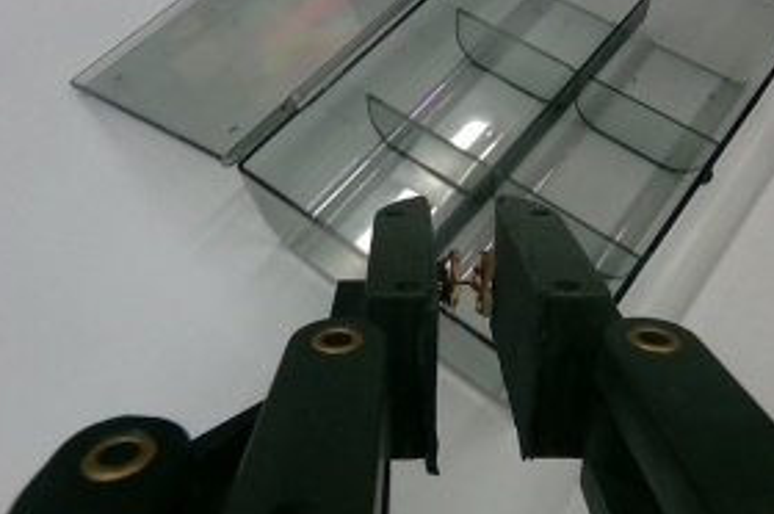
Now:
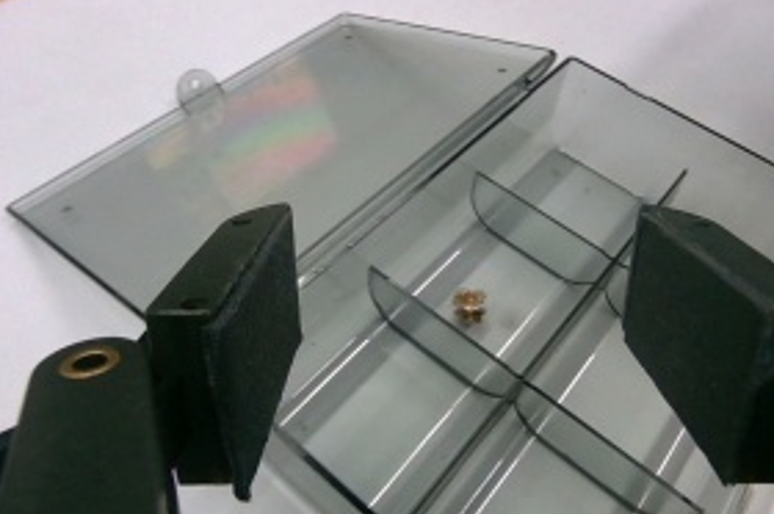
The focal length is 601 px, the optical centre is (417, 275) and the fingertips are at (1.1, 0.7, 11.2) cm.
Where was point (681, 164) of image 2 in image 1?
out of view
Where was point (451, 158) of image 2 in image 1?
out of view
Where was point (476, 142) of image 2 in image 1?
out of view
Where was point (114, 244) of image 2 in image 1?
[162, 102]
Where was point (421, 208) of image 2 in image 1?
[409, 44]
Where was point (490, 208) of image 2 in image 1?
[476, 45]
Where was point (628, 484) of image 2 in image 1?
[592, 252]
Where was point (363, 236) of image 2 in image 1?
[352, 63]
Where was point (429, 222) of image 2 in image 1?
[420, 59]
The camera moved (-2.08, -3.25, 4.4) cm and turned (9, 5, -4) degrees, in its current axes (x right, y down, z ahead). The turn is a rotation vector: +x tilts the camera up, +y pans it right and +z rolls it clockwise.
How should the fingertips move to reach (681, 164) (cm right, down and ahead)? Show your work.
In image 1: out of view, so can't triangulate
Depth ≈ 23.1 cm
Right of the camera = (x - centre x) * depth / focal length = (681 - 417) * 23.1 / 601 = 10.1 cm
Down from the camera = (y - centre y) * depth / focal length = (164 - 275) * 23.1 / 601 = -4.3 cm
From the fingertips = (right, down, depth) - fingertips = (10.1, -4.3, 23.1) - (1.1, 0.7, 11.2) = (9.0, -5.0, 11.9) cm
Between the fingers? no
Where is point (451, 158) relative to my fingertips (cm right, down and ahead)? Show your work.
In image 1: out of view, so can't triangulate
Depth ≈ 20.1 cm
Right of the camera = (x - centre x) * depth / focal length = (451 - 417) * 20.1 / 601 = 1.1 cm
Down from the camera = (y - centre y) * depth / focal length = (158 - 275) * 20.1 / 601 = -3.9 cm
From the fingertips = (right, down, depth) - fingertips = (1.1, -3.9, 20.1) - (1.1, 0.7, 11.2) = (0.0, -4.6, 8.9) cm
Between the fingers? no
